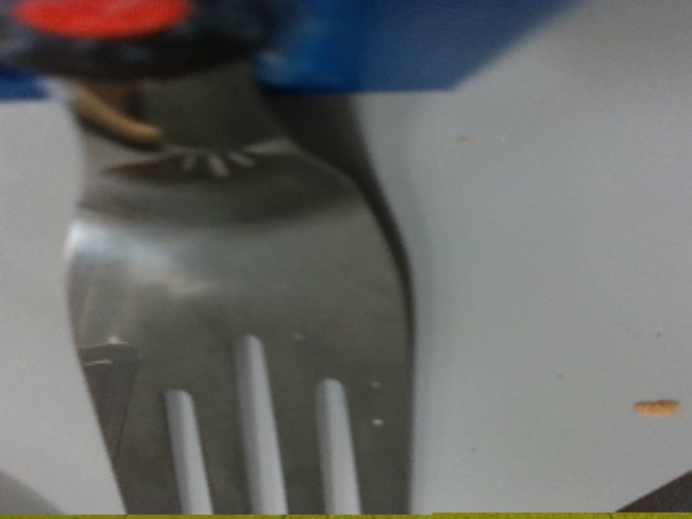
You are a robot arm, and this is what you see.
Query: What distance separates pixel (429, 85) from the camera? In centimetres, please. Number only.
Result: 7.7
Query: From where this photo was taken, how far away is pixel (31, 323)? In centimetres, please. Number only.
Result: 8.9
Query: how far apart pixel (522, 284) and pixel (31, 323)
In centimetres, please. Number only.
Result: 6.6
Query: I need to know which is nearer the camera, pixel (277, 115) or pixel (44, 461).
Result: pixel (277, 115)
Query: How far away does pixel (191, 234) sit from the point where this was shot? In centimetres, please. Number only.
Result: 7.7
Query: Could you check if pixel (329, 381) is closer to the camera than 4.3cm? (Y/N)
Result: N
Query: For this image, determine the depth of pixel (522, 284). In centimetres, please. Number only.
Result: 8.9
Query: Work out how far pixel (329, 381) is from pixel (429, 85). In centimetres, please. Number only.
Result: 4.0
